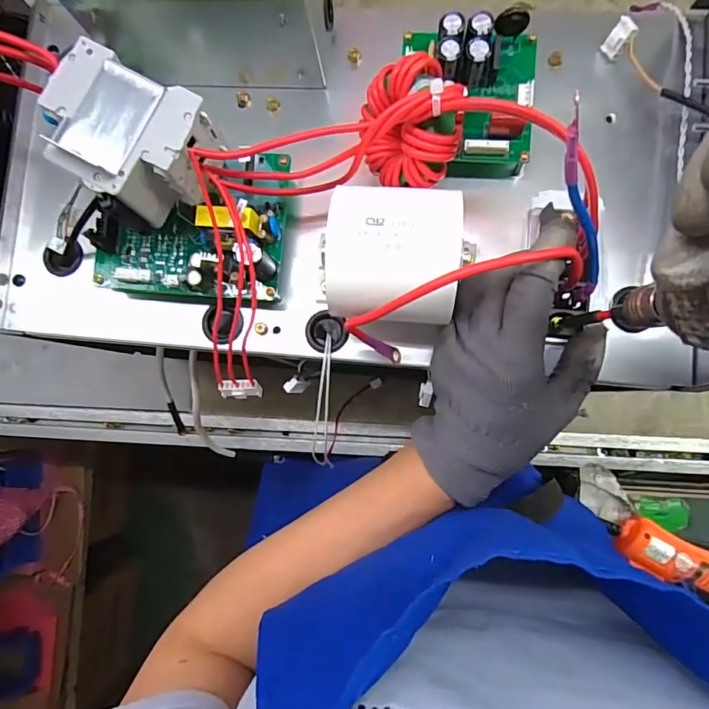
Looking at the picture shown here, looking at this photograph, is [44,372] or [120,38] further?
[44,372]

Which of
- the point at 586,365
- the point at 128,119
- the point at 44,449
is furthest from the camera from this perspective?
the point at 44,449

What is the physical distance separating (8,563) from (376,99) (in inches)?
39.69

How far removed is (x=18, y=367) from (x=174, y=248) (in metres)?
0.439

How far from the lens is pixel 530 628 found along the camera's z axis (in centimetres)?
22.5

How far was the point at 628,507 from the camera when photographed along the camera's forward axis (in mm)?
502

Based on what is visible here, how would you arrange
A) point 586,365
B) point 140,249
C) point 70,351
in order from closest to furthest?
point 586,365, point 140,249, point 70,351

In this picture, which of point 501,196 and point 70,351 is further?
point 70,351

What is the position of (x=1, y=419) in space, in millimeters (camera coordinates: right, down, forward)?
(-466, 86, 622)

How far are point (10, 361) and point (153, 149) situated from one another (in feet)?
1.698

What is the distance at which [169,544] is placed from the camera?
132.6 centimetres

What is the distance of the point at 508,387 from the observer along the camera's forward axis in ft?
0.814

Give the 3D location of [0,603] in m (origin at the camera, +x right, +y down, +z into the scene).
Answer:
(-0.688, 0.484, 0.914)

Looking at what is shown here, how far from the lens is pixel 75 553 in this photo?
93.2 cm

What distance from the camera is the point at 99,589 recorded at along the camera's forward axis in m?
1.208

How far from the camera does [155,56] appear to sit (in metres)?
0.341

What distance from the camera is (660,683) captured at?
0.190m

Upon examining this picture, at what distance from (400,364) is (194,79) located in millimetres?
267

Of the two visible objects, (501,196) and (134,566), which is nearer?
(501,196)

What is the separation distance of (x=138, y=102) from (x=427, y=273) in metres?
0.173

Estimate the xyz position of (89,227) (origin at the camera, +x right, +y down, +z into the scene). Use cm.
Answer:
(-17.5, -8.4, 31.1)

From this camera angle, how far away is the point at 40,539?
2.958 feet

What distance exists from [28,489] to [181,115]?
2.925 ft
